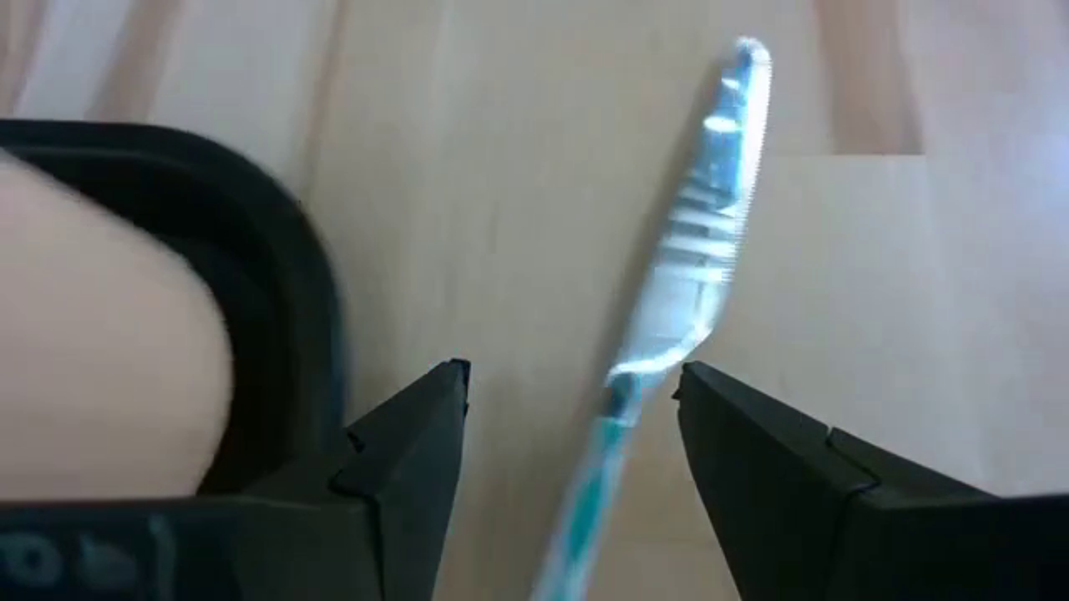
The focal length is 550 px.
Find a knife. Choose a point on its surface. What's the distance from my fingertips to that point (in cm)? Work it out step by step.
Where the fingertips would meet: at (584, 391), depth ≈ 10.9 cm
Knife: at (692, 267), depth ≈ 13.4 cm
Forward = object depth − fingertip depth = 13.4 − 10.9 = 2.5 cm
Right of the fingertips ≈ 2.9 cm
Down from the fingertips ≈ -2.6 cm
Total distance = √(forward² + right² + down²) = √(2.5² + 2.9² + (-2.6)²) = 4.6 cm
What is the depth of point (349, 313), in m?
0.137
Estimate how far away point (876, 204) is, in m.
0.136
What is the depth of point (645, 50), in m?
0.155
